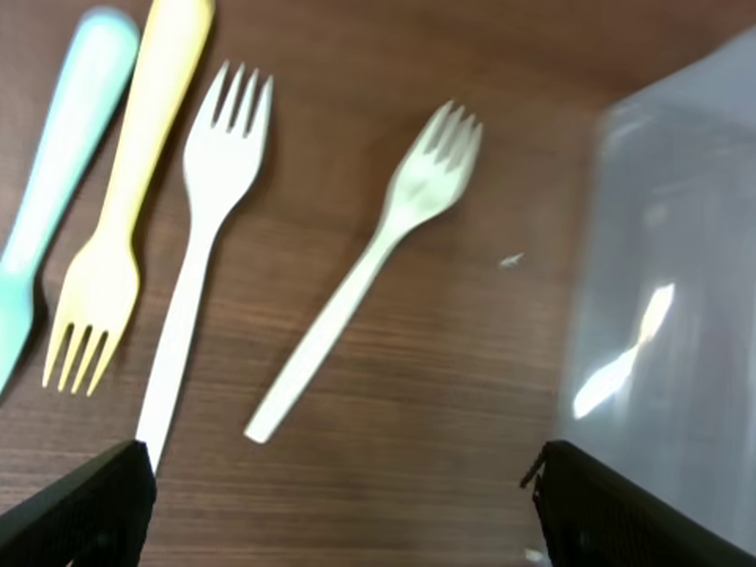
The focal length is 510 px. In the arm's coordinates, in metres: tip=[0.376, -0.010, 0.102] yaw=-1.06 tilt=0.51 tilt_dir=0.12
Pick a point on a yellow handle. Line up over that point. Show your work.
Yellow handle: pixel (151, 95)
Spot straight below the gripper: (288, 371)
Offset right in the image ≈ -0.052 m
Offset up in the image ≈ 0.105 m
Image right, in the arm's axes = (cos(yaw), sin(yaw)) = (cos(-1.06), sin(-1.06)) = (0.489, -0.872)
Image up, in the arm's axes = (-sin(yaw), cos(yaw)) = (0.872, 0.489)
Move = offset right · image right + offset up · image up = -0.052 · (0.489, -0.872) + 0.105 · (0.872, 0.489) = (0.066, 0.097) m
New position = tip + move = (0.376, -0.010) + (0.066, 0.097) = (0.442, 0.087) m
Length of the move = √(0.066² + 0.097²) = 0.117 m
Lined up already (within 0.02 m)? 0.117 ≥ 0.02, so no
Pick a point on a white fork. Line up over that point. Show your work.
White fork: pixel (226, 147)
Spot straight below the gripper: (288, 371)
Offset right in the image ≈ -0.025 m
Offset up in the image ≈ 0.086 m
Image right, in the arm's axes = (cos(yaw), sin(yaw)) = (cos(-1.06), sin(-1.06)) = (0.489, -0.872)
Image up, in the arm's axes = (-sin(yaw), cos(yaw)) = (0.872, 0.489)
Move = offset right · image right + offset up · image up = -0.025 · (0.489, -0.872) + 0.086 · (0.872, 0.489) = (0.063, 0.064) m
New position = tip + move = (0.376, -0.010) + (0.063, 0.064) = (0.439, 0.054) m
Length of the move = √(0.063² + 0.064²) = 0.090 m
Lined up already (within 0.02 m)? 0.090 ≥ 0.02, so no
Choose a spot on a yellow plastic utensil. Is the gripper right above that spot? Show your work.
Yellow plastic utensil: pixel (103, 274)
Spot straight below the gripper: (288, 371)
Offset right in the image ≈ -0.068 m
Offset up in the image ≈ 0.038 m
Image right, in the arm's axes = (cos(yaw), sin(yaw)) = (cos(-1.06), sin(-1.06)) = (0.489, -0.872)
Image up, in the arm's axes = (-sin(yaw), cos(yaw)) = (0.872, 0.489)
Move = offset right · image right + offset up · image up = -0.068 · (0.489, -0.872) + 0.038 · (0.872, 0.489) = (0.000, 0.078) m
New position = tip + move = (0.376, -0.010) + (0.000, 0.078) = (0.376, 0.068) m
Length of the move = √(0.000² + 0.078²) = 0.078 m
Lined up (within 0.02 m)? 0.078 ≥ 0.02, so no
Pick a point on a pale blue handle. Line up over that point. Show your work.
Pale blue handle: pixel (100, 62)
Spot straight below the gripper: (288, 371)
Offset right in the image ≈ -0.070 m
Offset up in the image ≈ 0.116 m
Image right, in the arm's axes = (cos(yaw), sin(yaw)) = (cos(-1.06), sin(-1.06)) = (0.489, -0.872)
Image up, in the arm's axes = (-sin(yaw), cos(yaw)) = (0.872, 0.489)
Move = offset right · image right + offset up · image up = -0.070 · (0.489, -0.872) + 0.116 · (0.872, 0.489) = (0.067, 0.118) m
New position = tip + move = (0.376, -0.010) + (0.067, 0.118) = (0.443, 0.108) m
Length of the move = √(0.067² + 0.118²) = 0.136 m
Lined up already (within 0.02 m)? 0.136 ≥ 0.02, so no
